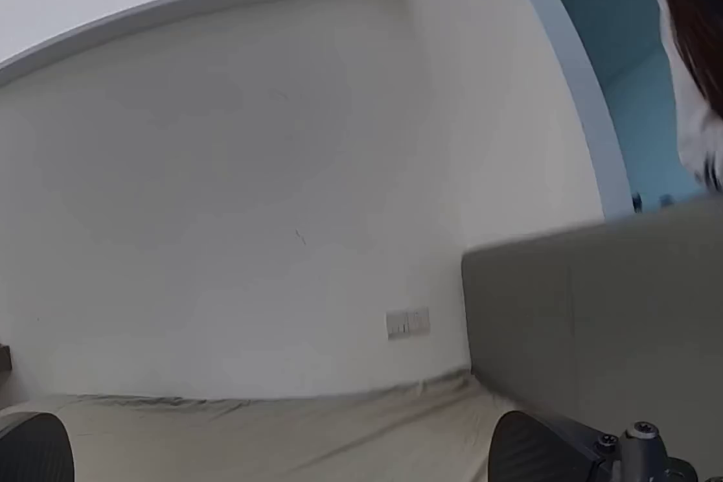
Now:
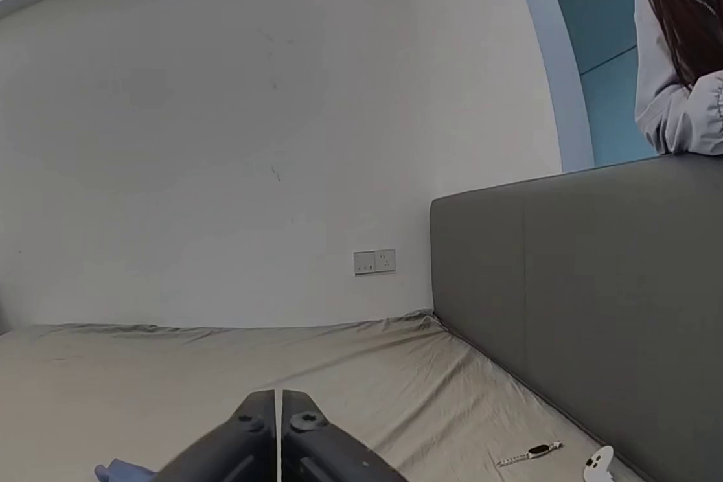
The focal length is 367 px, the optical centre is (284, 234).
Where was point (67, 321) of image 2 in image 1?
[87, 392]
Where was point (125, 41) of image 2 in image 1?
[138, 105]
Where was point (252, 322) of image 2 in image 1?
[283, 392]
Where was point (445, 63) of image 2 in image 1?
[465, 111]
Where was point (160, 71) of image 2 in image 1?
[176, 135]
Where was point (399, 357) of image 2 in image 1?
[442, 423]
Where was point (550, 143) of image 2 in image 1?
[587, 186]
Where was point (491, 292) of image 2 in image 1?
[536, 347]
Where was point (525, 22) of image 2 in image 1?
[550, 61]
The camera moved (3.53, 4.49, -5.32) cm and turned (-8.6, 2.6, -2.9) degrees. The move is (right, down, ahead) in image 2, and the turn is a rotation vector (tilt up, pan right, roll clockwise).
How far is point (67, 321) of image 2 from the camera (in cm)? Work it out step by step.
Match in image 1: (87, 392)
Lens distortion: too large to triangulate
Depth by eye: about 159.4 cm
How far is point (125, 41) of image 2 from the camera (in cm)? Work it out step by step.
Match in image 1: (138, 105)
Lens distortion: too large to triangulate
Depth by eye: about 154.2 cm
